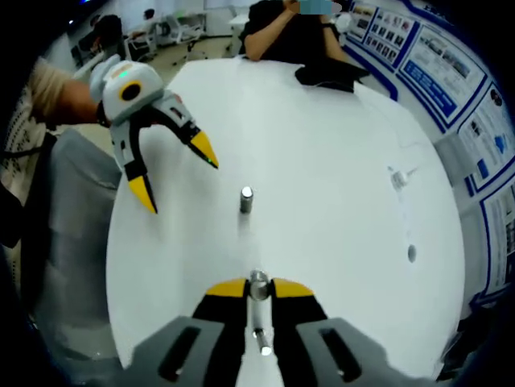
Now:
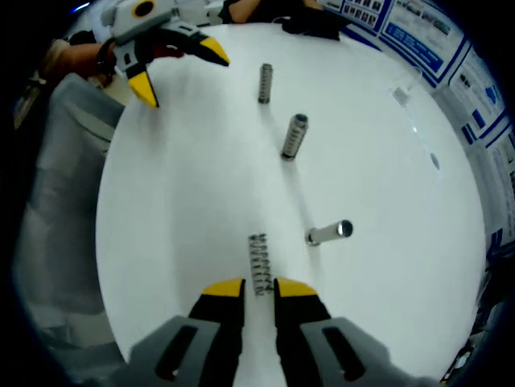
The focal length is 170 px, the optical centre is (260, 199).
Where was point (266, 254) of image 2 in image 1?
hidden
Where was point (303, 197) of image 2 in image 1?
[258, 307]
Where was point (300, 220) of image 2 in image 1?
[252, 321]
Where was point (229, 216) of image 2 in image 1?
hidden
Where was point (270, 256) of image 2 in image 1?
hidden
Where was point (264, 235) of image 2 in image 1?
hidden
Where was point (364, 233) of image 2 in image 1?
hidden
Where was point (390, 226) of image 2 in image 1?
hidden
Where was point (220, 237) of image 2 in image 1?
hidden
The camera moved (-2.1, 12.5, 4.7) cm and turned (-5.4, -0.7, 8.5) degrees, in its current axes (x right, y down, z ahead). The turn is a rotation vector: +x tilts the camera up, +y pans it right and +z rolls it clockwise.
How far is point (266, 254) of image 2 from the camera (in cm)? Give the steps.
In image 1: hidden, so can't triangulate
Depth ≈ 13.8 cm
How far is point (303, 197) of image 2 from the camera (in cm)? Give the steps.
In image 1: (258, 307)
Lens distortion: too large to triangulate
Depth ≈ 15.7 cm
